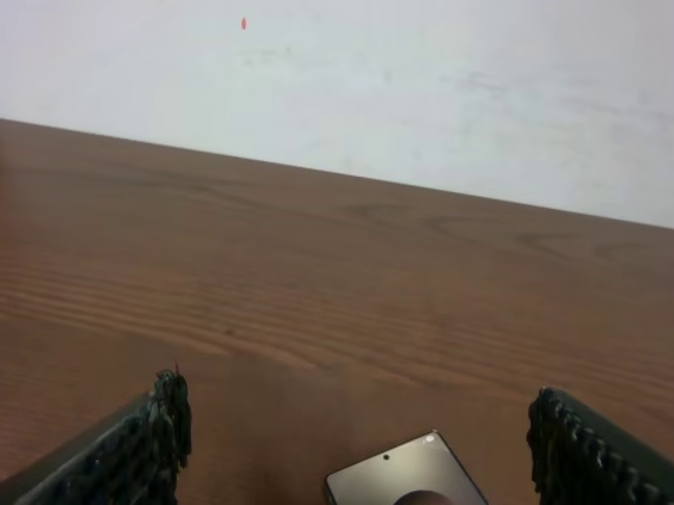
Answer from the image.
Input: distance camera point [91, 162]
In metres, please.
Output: around 0.561 m
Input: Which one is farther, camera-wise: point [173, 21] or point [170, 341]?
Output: point [173, 21]
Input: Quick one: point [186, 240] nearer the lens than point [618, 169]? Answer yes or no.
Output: yes
